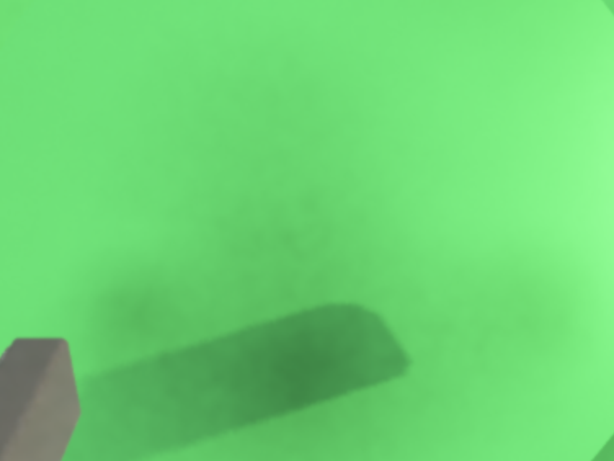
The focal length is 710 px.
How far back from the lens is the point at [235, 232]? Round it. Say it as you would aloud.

Thirteen centimetres

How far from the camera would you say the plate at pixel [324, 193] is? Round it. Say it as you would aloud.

Thirteen centimetres

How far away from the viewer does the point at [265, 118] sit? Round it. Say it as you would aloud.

Twelve centimetres

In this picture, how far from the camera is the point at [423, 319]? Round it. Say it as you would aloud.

Thirteen centimetres

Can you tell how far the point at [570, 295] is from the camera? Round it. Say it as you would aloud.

Thirteen centimetres

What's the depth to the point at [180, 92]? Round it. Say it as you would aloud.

Twelve centimetres

